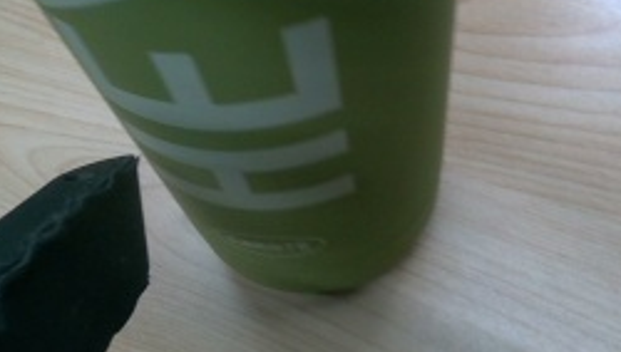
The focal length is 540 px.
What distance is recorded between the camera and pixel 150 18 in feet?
0.230

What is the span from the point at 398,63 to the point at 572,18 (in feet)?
0.443

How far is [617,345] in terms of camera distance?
129 mm

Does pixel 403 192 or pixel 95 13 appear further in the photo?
pixel 403 192

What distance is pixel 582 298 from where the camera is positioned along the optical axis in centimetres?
13.6

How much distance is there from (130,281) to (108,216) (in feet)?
0.042

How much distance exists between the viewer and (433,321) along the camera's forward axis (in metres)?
0.141

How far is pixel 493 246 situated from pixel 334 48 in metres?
0.094

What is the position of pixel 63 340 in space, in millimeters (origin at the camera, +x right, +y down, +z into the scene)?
(-31, 21, 72)

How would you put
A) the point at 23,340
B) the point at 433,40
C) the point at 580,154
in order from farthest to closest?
the point at 580,154 → the point at 433,40 → the point at 23,340

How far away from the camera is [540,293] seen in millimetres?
139

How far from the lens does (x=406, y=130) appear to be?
102mm

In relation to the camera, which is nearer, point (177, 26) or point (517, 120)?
point (177, 26)

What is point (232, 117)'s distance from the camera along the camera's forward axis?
85 mm

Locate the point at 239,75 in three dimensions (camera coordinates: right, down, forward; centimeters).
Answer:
(-1.0, -1.5, 7.8)

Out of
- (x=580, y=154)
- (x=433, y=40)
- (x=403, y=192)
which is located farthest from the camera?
(x=580, y=154)

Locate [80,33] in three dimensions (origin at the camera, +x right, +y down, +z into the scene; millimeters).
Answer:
(-33, -21, 78)

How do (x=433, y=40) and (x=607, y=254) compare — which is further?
(x=607, y=254)

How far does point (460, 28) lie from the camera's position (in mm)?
194

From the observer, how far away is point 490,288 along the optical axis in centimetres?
14.2

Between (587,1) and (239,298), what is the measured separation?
162mm

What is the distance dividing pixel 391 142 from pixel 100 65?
0.169ft

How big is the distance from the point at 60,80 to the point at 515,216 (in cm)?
17.5
